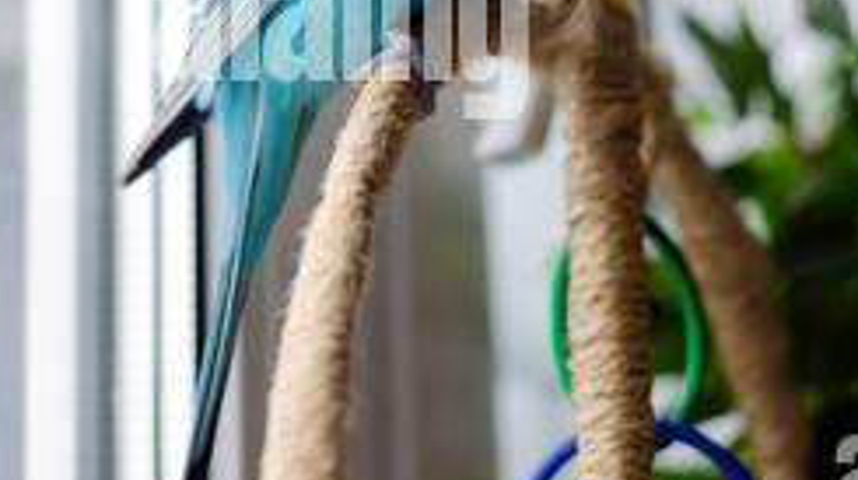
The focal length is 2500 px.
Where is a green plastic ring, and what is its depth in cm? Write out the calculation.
Position in the image: (684, 313)
Endpoints: (551, 282), (705, 341)
Span in the image = sqrt((705 - 551)^2 + (341 - 282)^2) = 165 px
Physical span: about 3.0 cm
Depth = focal length * physical span / span in the image = 2500 * 3.0 / 165 = 45.5 cm
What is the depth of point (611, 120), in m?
0.41
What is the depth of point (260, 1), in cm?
34.2
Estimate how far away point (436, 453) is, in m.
0.52
